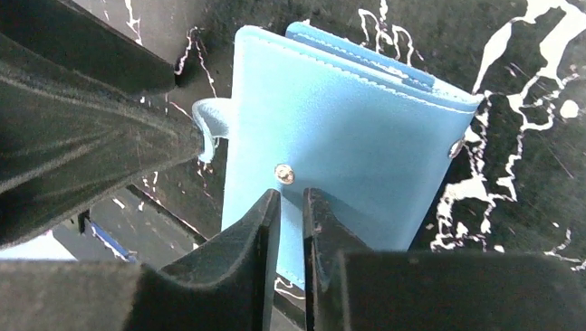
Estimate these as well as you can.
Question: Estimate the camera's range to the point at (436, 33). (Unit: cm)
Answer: 11.9 cm.

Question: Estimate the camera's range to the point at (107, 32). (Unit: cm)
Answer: 16.3 cm.

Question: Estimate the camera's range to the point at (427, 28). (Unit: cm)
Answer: 11.9 cm.

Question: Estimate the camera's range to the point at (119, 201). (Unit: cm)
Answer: 28.3 cm.

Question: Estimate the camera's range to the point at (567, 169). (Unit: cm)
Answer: 11.2 cm.

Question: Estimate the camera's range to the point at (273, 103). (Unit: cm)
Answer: 13.7 cm.

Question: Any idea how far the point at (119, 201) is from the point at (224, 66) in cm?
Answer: 15.8 cm.

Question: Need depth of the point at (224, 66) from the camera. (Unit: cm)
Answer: 17.4 cm.

